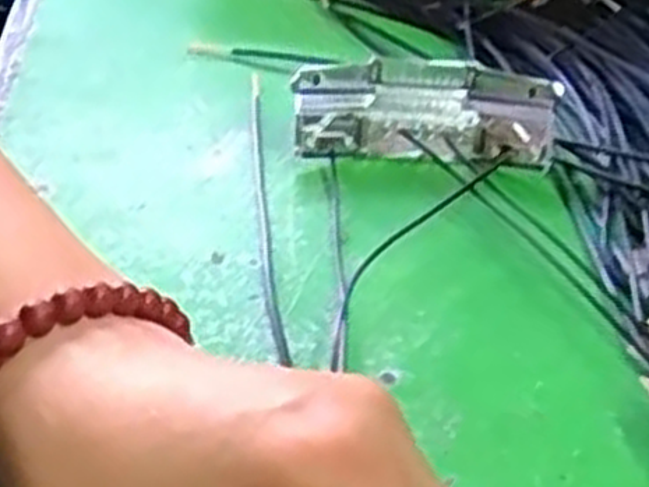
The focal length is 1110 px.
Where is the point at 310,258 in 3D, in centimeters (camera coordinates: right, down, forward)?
(-0.5, 0.5, 37.6)

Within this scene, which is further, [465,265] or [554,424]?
[465,265]

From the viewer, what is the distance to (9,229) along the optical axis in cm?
27.5

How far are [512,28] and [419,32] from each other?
0.142ft

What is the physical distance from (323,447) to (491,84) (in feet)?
0.809

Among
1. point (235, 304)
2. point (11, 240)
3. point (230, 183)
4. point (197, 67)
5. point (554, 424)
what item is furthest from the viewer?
point (197, 67)

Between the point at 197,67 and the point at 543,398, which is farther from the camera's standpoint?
the point at 197,67

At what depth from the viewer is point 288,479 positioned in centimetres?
21.0

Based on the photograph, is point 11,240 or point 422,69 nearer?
point 11,240

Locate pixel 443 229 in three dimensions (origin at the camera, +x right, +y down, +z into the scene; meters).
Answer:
(0.042, -0.005, 0.395)

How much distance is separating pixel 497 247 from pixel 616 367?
6.7 cm

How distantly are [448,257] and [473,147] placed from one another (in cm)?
6.3

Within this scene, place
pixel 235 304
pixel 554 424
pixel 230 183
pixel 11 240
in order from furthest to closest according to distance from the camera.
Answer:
pixel 230 183
pixel 235 304
pixel 554 424
pixel 11 240

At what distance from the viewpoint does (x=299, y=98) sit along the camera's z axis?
426 millimetres

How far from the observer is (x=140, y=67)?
49.3 cm

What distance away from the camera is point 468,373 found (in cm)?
33.5

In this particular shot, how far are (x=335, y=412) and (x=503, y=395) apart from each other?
0.117 m

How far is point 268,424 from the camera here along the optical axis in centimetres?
21.9

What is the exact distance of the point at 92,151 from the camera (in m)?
0.425

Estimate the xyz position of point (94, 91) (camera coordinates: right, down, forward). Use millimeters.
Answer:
(-99, -65, 477)

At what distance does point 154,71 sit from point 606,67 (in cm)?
19.8

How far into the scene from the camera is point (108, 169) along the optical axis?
16.26 inches

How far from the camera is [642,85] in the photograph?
467 millimetres
